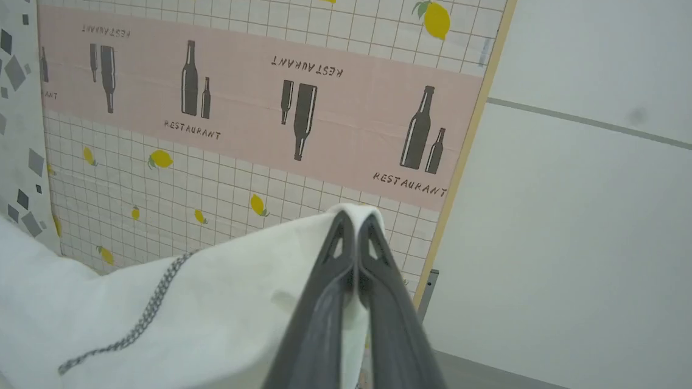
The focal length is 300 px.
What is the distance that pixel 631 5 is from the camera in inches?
24.34

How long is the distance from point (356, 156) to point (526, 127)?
44.7cm

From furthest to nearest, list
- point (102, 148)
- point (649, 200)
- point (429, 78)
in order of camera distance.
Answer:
point (102, 148), point (649, 200), point (429, 78)

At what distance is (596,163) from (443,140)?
17.07 inches

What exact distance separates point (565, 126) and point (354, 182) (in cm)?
55.1

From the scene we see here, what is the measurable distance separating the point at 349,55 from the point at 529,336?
969 mm

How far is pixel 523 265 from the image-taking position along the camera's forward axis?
857 millimetres

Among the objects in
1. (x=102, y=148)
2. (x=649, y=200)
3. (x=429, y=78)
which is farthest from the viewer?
(x=102, y=148)

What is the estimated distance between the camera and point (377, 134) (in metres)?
0.69

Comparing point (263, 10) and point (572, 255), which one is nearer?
point (263, 10)

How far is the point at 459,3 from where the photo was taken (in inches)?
22.98

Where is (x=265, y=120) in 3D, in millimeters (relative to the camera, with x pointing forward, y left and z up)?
(736, 198, 183)

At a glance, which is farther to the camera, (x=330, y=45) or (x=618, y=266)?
(x=618, y=266)

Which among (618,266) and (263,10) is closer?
(263,10)

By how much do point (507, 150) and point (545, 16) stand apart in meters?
0.32

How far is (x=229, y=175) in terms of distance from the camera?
802 mm

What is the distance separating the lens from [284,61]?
0.69 meters

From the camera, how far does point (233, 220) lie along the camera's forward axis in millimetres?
838

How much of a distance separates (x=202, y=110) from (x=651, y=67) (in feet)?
3.57

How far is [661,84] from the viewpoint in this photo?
2.173 feet

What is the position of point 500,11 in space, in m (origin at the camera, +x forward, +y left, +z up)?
(0.576, -0.305, 0.362)

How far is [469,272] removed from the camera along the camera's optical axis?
899 mm

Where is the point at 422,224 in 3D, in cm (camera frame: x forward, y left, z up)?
(71.9, -18.3, -7.4)
